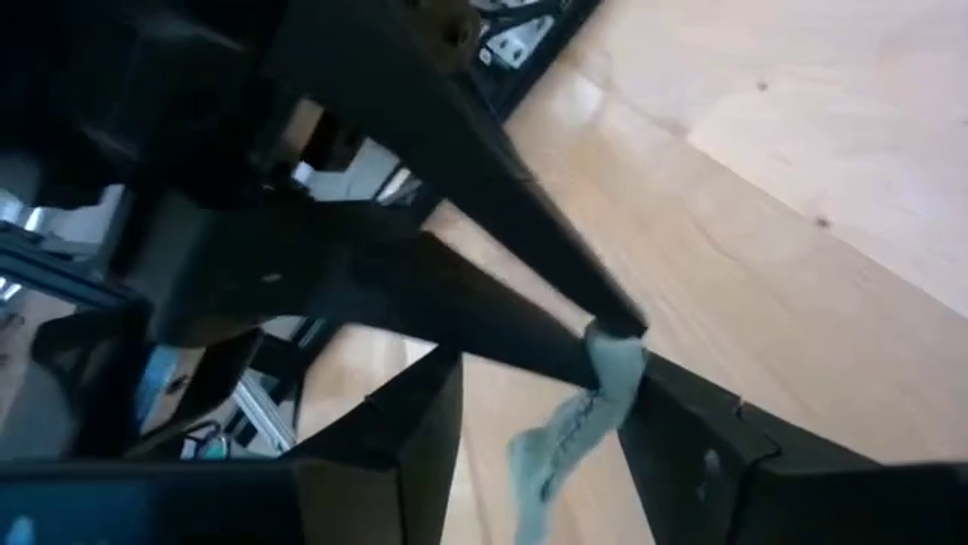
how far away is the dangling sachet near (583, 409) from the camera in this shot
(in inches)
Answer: about 3.5 inches
